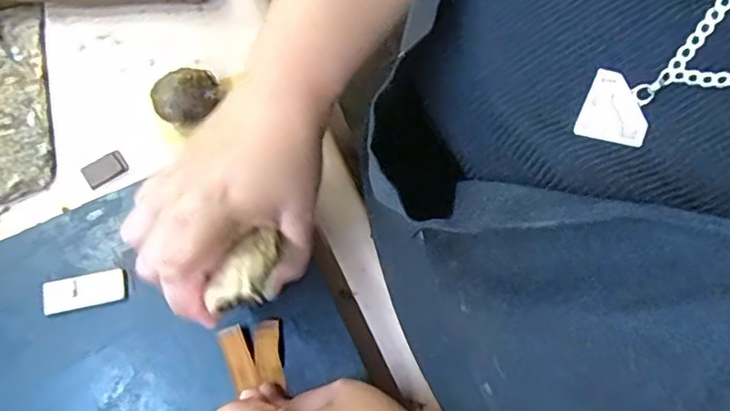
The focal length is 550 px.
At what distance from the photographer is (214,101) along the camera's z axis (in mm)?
433

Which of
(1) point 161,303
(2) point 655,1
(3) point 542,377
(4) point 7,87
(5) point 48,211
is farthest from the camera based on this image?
(4) point 7,87

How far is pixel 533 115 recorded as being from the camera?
173 mm

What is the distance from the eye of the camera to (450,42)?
192 mm

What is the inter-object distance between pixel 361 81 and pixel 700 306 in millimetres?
262

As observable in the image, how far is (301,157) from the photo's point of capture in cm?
32.5

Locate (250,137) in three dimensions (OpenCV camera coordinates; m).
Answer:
(-0.063, -0.038, 0.316)

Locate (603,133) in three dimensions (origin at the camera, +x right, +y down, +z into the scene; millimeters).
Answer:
(70, -21, 158)

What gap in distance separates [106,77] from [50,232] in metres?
0.145

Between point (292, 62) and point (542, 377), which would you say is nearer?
point (542, 377)

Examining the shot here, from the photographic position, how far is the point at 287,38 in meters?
0.327

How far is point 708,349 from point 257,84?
0.878 feet

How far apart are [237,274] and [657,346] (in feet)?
0.687

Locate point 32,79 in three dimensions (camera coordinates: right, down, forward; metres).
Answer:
(-0.259, -0.098, 0.463)

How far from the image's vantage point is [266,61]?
0.327 m

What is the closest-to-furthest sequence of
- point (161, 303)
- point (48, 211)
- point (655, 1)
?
point (655, 1)
point (161, 303)
point (48, 211)

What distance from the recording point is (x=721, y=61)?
0.141 m

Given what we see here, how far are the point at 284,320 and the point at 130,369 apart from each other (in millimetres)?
95

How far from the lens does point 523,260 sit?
168 mm

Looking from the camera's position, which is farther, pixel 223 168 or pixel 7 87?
pixel 7 87

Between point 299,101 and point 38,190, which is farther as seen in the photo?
point 38,190

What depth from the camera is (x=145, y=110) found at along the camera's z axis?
0.443m

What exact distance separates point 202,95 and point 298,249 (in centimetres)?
16.4
